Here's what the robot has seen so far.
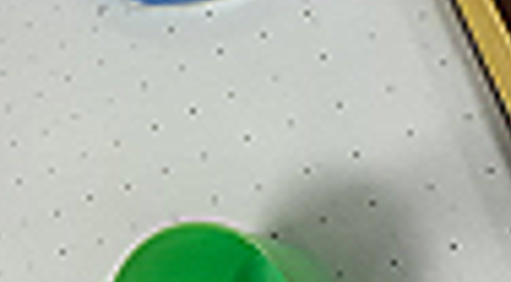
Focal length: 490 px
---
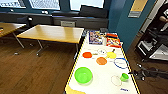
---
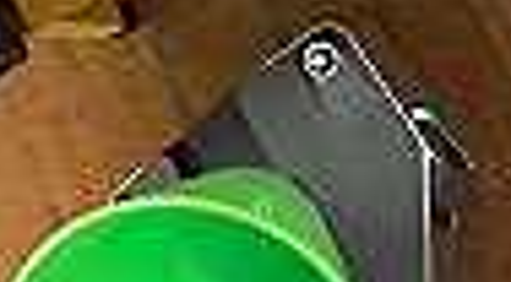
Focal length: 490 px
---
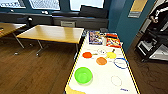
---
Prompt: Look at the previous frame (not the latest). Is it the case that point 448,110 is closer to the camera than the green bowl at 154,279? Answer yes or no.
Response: No

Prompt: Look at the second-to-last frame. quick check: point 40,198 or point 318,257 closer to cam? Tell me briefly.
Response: Going with point 318,257.

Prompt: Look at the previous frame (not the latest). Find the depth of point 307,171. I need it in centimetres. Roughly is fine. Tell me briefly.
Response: 78 cm or so.

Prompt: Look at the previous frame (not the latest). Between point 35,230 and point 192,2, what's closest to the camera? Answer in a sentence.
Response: Point 192,2 is nearer the lens.

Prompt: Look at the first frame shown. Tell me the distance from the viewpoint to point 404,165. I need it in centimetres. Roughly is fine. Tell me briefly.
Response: About 22 cm from the camera.

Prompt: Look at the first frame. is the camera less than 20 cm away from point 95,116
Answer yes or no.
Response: No

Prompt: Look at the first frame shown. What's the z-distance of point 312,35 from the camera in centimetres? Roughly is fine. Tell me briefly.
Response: 24 cm.

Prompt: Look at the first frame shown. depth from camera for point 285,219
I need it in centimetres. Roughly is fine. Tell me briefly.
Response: 24 cm, roughly.

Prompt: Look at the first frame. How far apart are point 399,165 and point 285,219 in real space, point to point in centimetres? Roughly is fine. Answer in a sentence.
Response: That's roughly 6 cm.

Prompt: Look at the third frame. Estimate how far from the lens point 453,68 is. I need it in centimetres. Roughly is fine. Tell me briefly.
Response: Maybe 92 cm.

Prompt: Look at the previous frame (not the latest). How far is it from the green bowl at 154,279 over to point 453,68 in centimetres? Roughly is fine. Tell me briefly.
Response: 87 cm

